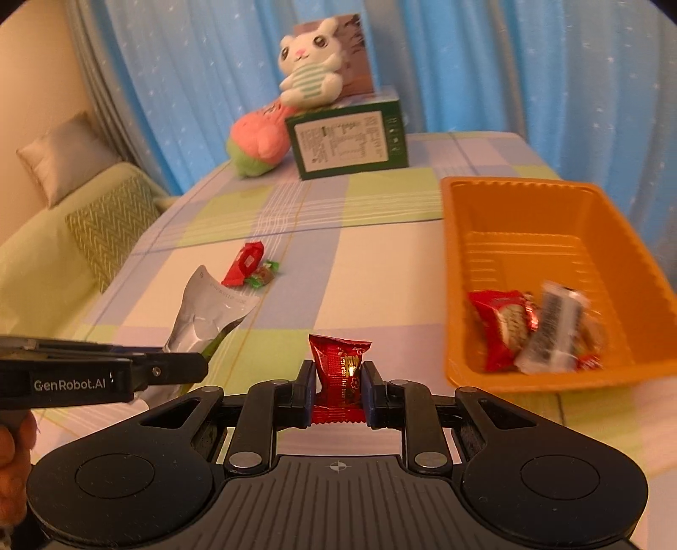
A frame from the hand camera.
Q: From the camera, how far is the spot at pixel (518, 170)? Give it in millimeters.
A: Its depth is about 468 mm.
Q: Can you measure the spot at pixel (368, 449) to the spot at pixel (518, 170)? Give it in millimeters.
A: roughly 514 mm
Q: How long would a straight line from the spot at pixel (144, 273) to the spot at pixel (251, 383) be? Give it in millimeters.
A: About 334 mm, straight-line.
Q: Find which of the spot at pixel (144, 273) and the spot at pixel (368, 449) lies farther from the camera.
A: The spot at pixel (144, 273) lies farther out.
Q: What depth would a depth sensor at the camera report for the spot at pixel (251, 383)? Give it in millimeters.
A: I'd estimate 277 mm.
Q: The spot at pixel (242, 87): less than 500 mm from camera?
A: No.
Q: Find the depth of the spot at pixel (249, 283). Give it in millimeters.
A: I'd say 377 mm.
